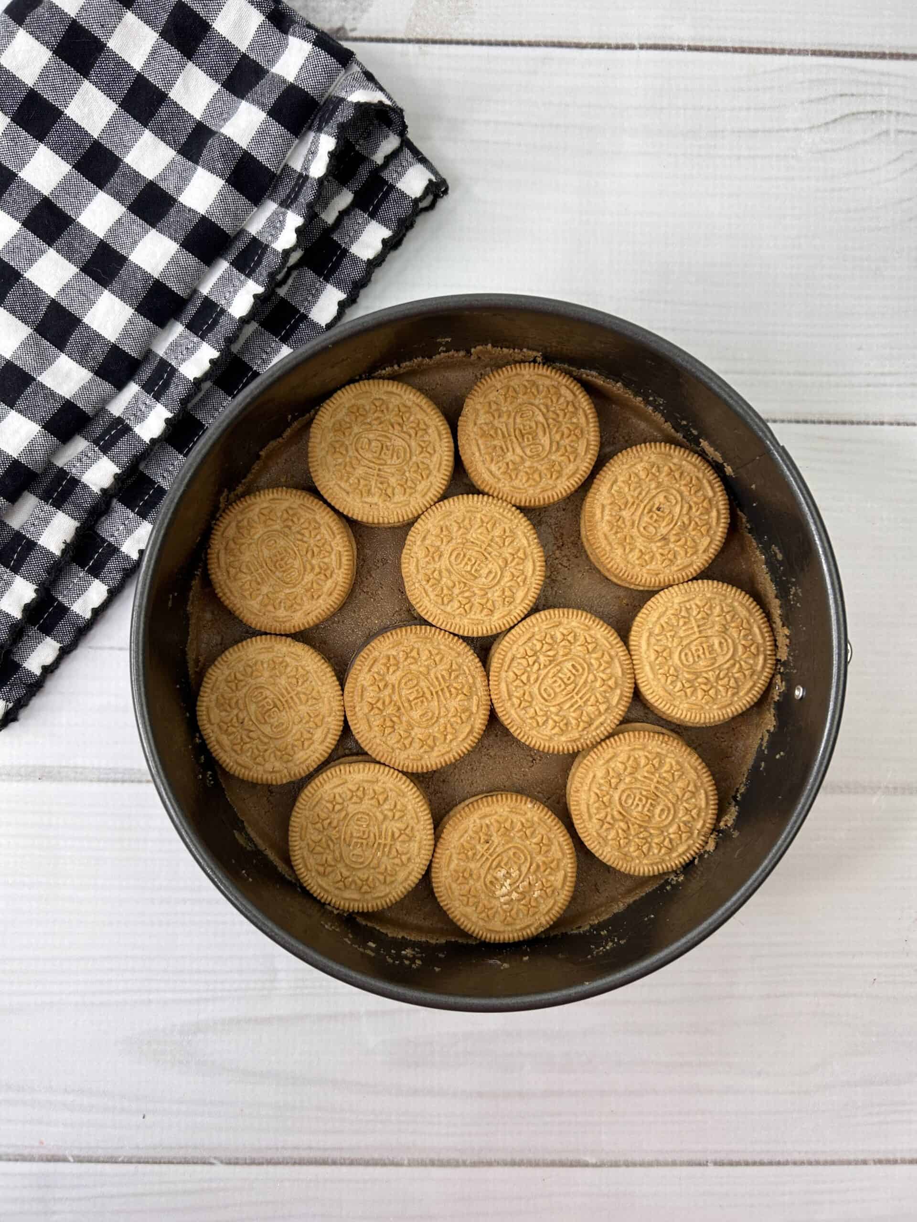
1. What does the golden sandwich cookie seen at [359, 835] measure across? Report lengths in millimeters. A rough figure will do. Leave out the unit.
44
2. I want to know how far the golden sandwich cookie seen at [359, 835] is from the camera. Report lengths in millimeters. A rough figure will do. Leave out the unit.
402
